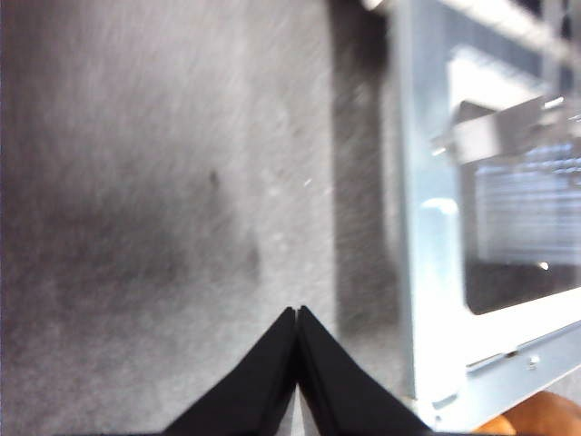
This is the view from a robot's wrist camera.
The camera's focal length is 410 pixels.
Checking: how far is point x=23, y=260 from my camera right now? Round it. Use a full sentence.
The estimated depth of point x=23, y=260 from the camera is 11 centimeters.
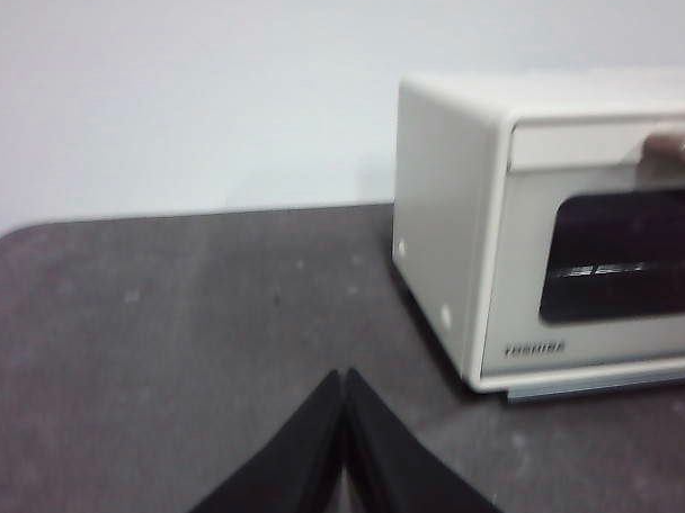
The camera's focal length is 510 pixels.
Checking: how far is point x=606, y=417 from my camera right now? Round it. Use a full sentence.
The estimated depth of point x=606, y=417 from the camera is 35 centimeters.
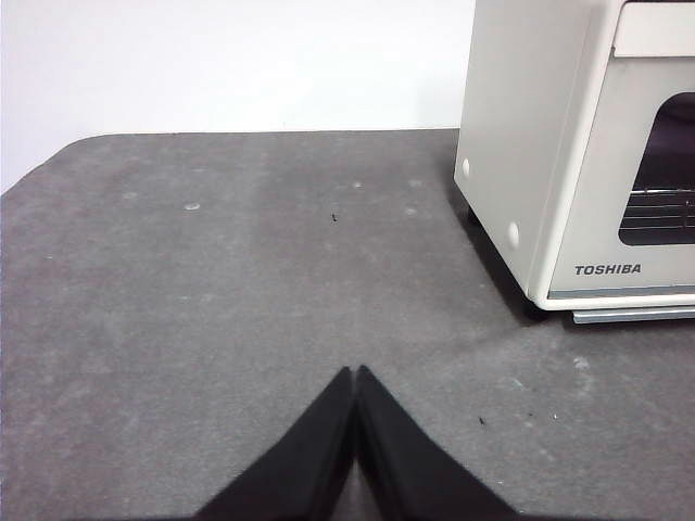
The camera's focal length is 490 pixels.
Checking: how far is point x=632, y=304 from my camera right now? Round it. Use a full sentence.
The estimated depth of point x=632, y=304 from the camera is 32 centimeters.
